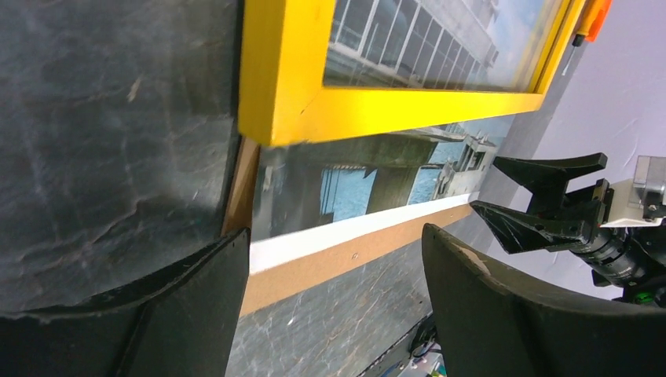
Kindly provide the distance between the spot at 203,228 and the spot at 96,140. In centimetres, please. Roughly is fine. 5 centimetres
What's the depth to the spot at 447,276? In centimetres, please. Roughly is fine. 11 centimetres
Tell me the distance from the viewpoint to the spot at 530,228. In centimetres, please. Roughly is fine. 39 centimetres
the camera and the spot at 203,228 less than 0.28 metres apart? yes
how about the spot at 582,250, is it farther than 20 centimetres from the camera yes
